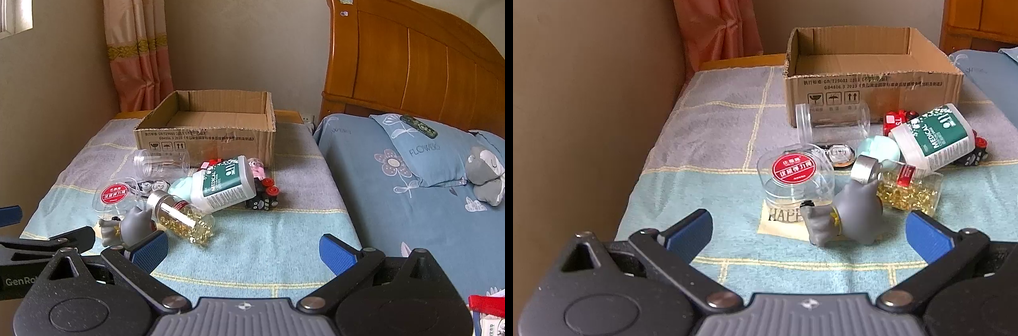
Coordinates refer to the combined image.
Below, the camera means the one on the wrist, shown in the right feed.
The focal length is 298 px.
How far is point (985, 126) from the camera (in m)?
0.397
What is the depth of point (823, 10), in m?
1.045
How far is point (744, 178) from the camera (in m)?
0.337
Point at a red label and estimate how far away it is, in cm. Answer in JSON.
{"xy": [793, 176], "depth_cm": 28.4}
